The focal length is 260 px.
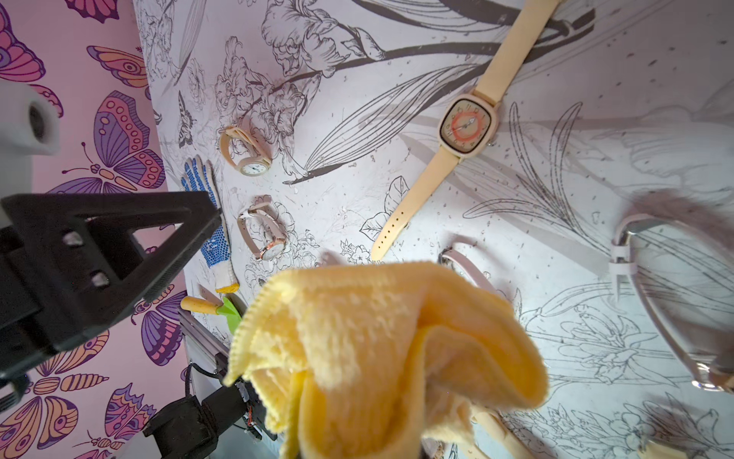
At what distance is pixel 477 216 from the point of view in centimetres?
18.0

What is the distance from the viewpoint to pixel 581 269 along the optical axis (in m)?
0.151

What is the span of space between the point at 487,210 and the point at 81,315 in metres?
0.223

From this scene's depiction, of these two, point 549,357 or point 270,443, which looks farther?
point 270,443

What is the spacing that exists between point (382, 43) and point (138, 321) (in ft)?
2.487

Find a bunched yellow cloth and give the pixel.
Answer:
(381, 338)

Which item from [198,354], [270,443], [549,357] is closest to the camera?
[549,357]

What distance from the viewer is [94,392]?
56.3cm

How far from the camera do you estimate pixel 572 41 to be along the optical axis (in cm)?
13.4

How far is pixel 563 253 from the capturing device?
0.508 feet

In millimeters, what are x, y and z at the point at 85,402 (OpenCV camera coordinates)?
(-592, 358, 555)

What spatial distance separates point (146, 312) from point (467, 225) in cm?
75.4

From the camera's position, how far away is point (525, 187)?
159 mm

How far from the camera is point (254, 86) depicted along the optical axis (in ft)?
0.980

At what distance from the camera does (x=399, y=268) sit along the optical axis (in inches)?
2.51

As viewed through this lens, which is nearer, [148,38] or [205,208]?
[205,208]

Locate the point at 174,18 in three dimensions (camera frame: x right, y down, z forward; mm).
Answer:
(-272, -283, 378)

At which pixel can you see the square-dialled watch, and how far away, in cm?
[468, 125], 16.5 cm

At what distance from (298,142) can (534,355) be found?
26.0 centimetres
